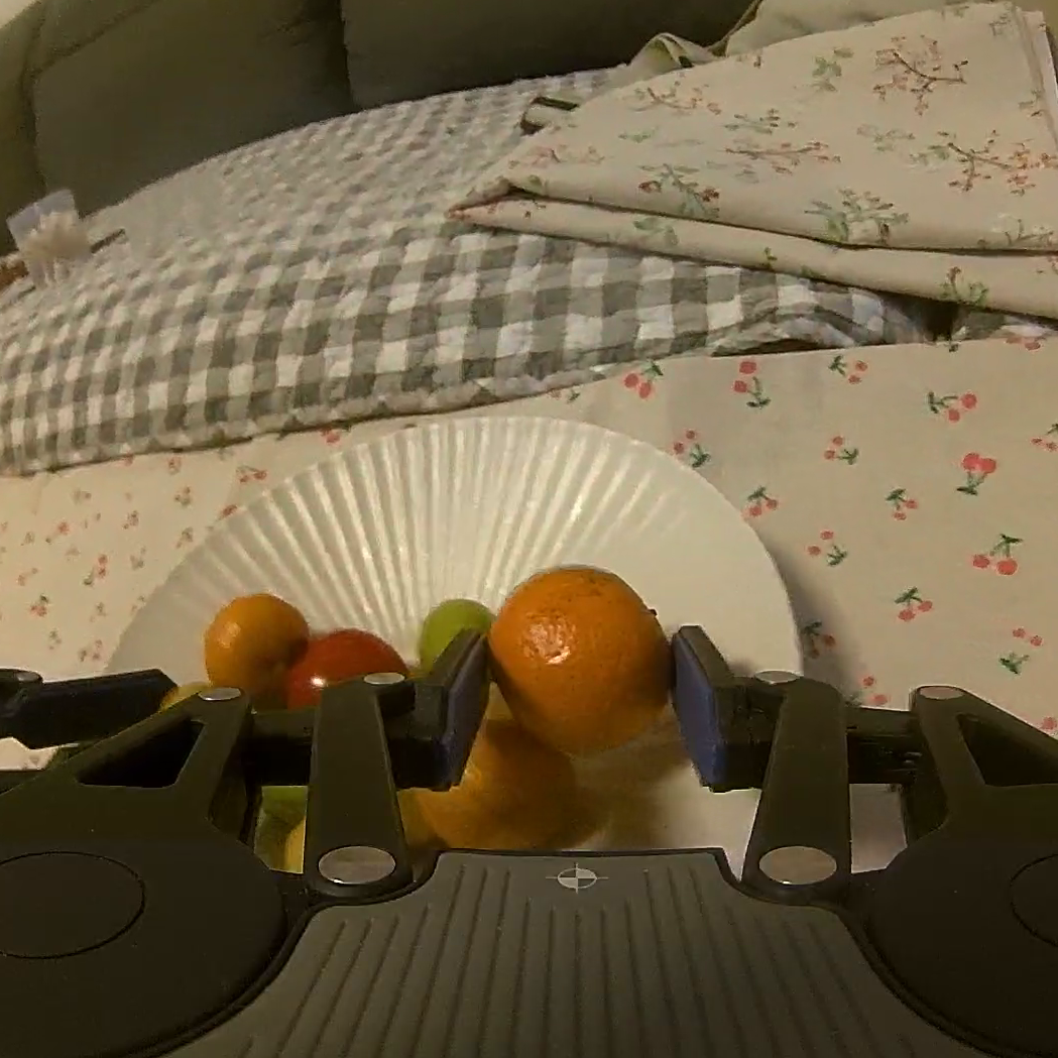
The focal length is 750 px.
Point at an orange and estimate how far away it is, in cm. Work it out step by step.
Position in the image: (579, 656)
Edges: (506, 696), (656, 621)
Span in the image = √((656 − 506)² + (696 − 621)²) = 168 px
True span ≈ 2.9 cm
Depth = focal length × true span ÷ span in the image = 750 × 2.9 ÷ 168 = 12.9 cm
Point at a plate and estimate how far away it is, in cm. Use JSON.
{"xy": [418, 494], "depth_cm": 25.6}
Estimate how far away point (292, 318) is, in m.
0.37
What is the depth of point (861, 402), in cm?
25.7
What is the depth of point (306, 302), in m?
0.37
